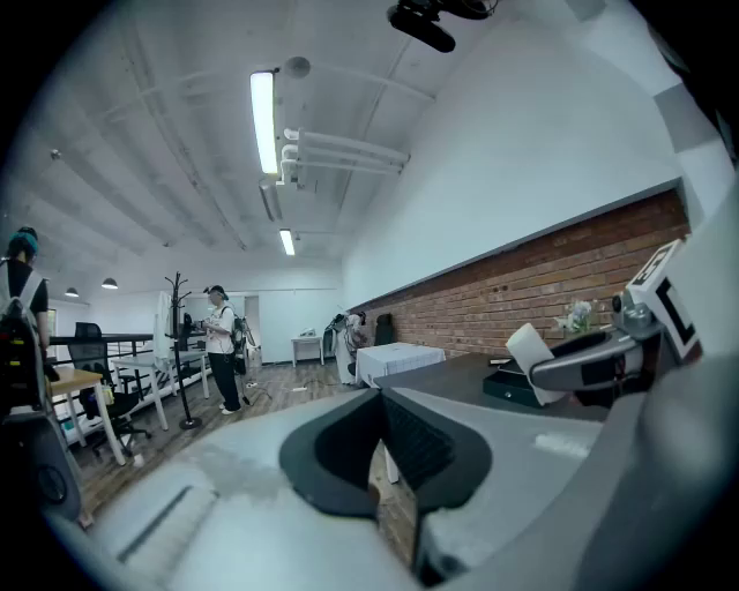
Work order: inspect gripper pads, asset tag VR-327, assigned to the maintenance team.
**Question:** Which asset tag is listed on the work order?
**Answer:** The asset tag listed is VR-327.

**Question:** How much is the distance from the person @ (x=219, y=348) to point (x=270, y=218) (cm)? Roughly is fine. Spell it out.
**Answer:** Two hundred centimetres

**Question:** When you look at this picture and think about how far things are from the camera, which would you say is nearer, point (x=367, y=320) or the person @ (x=219, y=348)?
**Answer:** The person @ (x=219, y=348)

**Question:** Point (x=367, y=320) from point (x=346, y=306), distance (cm)? Roughly is fine. Spell it out.
**Answer:** One hundred fifteen centimetres

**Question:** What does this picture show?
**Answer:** A wide-angle view past a gripper shows a bright room with desks, a coat stand, a partly brick wall and people wearing backpacks.

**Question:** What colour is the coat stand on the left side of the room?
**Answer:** Black

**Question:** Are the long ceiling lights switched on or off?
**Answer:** The long ceiling lights are switched on.

